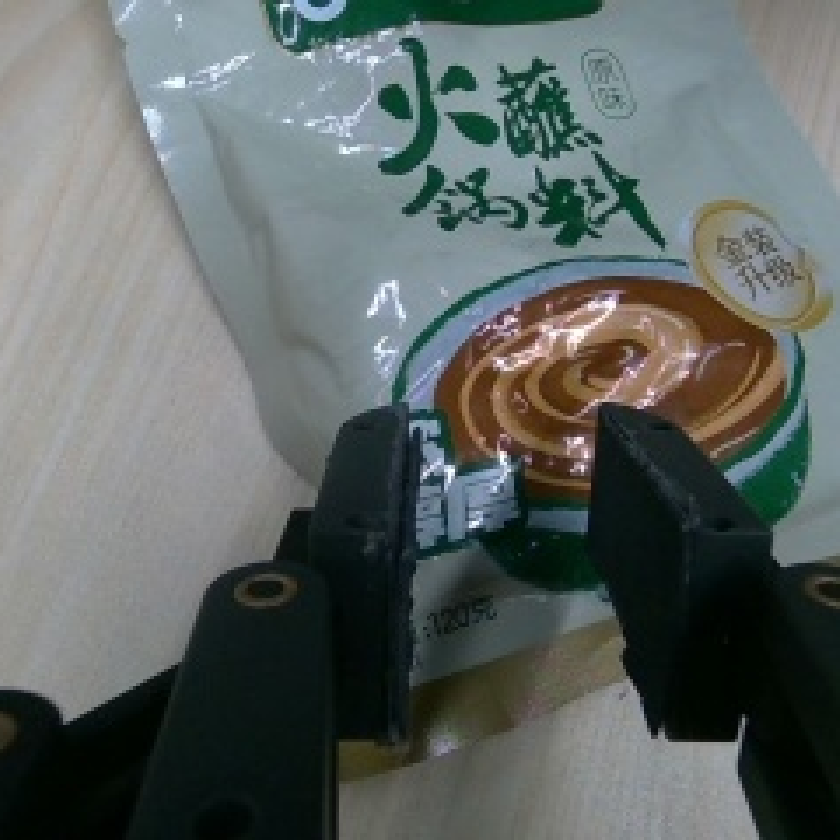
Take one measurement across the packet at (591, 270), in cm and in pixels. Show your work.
Actual size ≈ 11.8 cm
Edges: (255, 384), (829, 191)
Size in the image = √((829 − 255)² + (384 − 191)²) = 606 px
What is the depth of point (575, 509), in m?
0.110
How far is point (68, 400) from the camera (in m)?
0.134
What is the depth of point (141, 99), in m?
0.145
